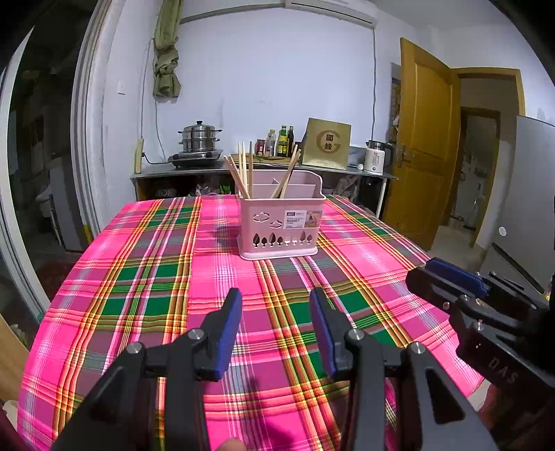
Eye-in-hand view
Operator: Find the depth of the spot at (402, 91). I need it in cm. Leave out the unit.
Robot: 112
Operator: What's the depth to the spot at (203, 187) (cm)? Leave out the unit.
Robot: 133
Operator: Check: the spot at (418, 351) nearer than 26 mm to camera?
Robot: Nope.
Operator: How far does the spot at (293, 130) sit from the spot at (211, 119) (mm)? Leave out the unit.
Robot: 672
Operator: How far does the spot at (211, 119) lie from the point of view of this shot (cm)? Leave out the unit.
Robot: 146
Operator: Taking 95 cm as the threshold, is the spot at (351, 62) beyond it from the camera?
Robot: Yep.
